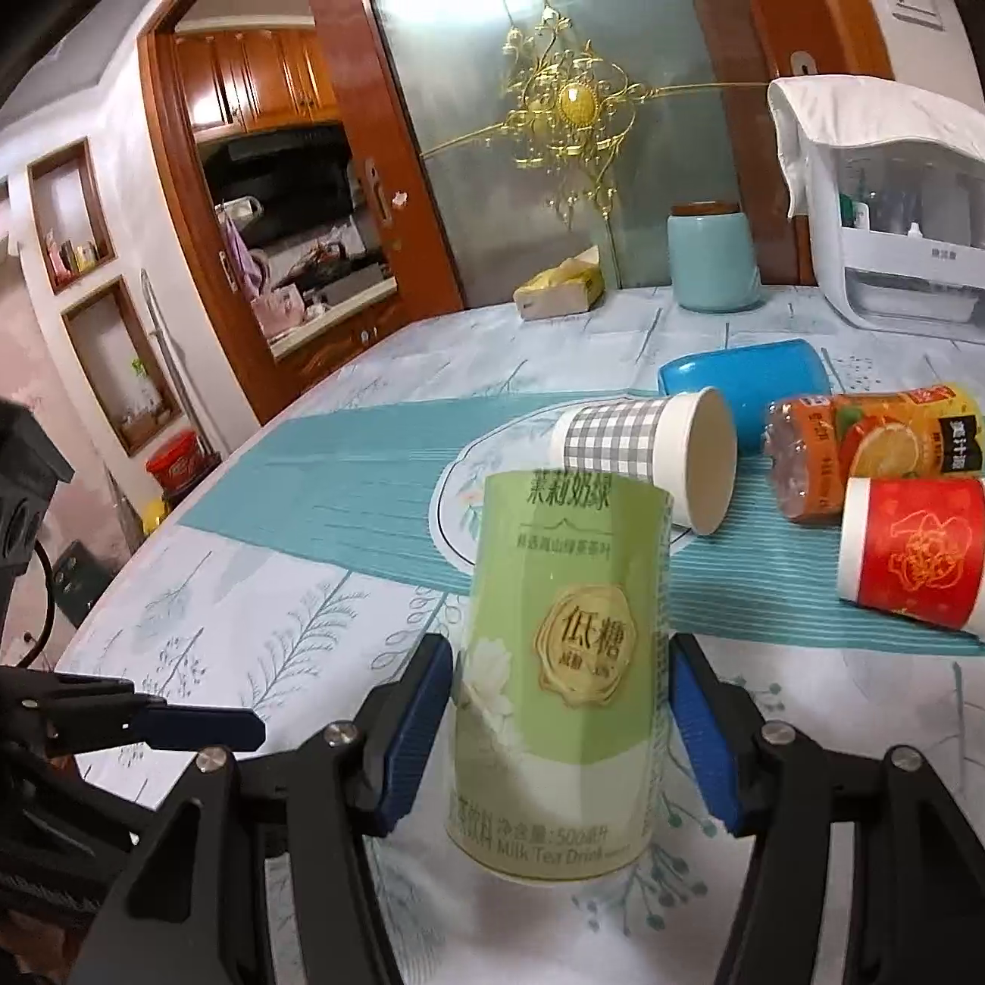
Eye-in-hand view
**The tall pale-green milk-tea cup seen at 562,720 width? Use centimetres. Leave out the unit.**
5.1

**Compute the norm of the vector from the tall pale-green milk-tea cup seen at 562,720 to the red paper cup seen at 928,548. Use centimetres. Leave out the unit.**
14.4

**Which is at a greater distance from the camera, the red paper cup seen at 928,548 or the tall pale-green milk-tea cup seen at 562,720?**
red paper cup

